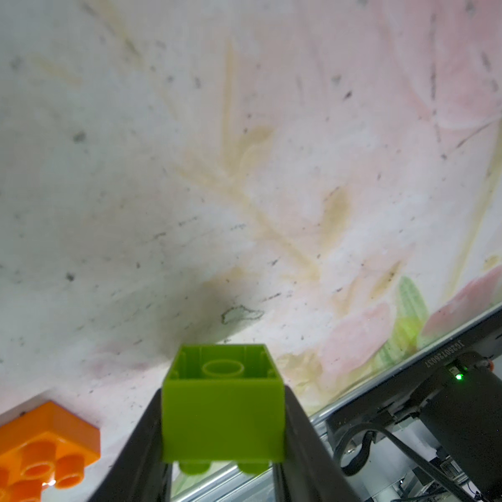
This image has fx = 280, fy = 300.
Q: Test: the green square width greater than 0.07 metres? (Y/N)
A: N
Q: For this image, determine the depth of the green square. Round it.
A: 0.07 metres
